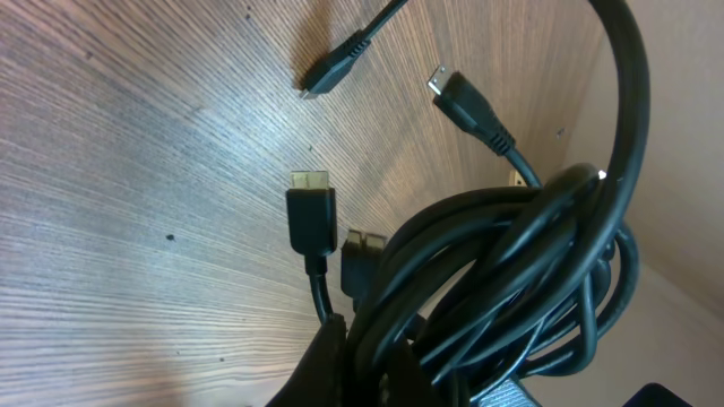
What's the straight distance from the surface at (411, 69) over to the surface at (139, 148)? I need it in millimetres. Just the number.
185
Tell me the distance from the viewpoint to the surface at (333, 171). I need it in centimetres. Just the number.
29.4
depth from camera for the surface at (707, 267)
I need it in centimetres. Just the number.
63.9
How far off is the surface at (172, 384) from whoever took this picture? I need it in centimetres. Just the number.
37.1
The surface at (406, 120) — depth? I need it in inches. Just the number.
12.2
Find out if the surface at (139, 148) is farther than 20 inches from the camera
no
